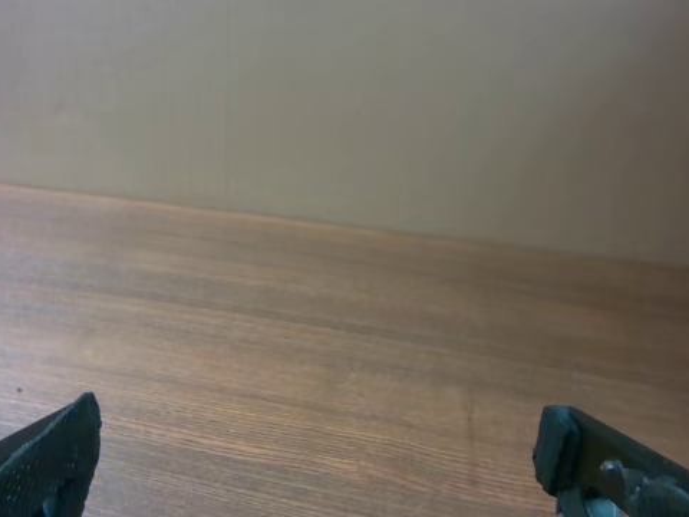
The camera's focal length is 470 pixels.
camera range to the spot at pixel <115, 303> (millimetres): 422
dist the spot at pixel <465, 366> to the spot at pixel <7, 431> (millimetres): 337
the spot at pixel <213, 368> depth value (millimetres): 362
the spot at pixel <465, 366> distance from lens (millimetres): 396
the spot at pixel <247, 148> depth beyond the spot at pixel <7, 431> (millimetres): 319
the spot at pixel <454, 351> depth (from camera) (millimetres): 413
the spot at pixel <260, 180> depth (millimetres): 624
